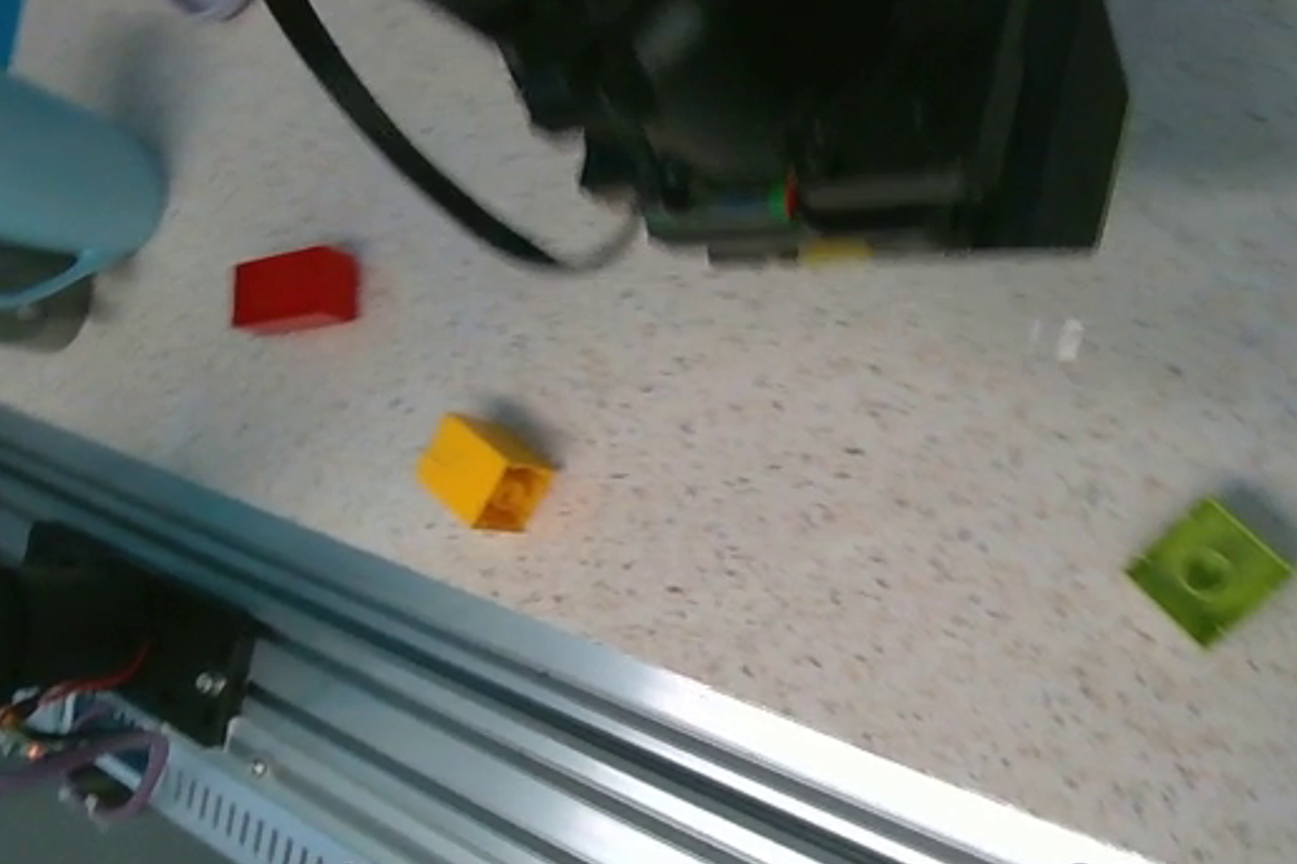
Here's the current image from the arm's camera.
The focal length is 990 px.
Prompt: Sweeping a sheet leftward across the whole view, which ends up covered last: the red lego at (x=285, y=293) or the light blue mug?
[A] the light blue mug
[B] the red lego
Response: [A]

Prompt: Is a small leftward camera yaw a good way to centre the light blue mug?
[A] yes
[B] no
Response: [A]

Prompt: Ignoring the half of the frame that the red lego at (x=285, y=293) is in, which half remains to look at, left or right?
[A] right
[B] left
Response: [A]

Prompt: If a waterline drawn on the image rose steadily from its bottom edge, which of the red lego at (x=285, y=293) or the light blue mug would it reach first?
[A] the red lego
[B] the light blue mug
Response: [A]

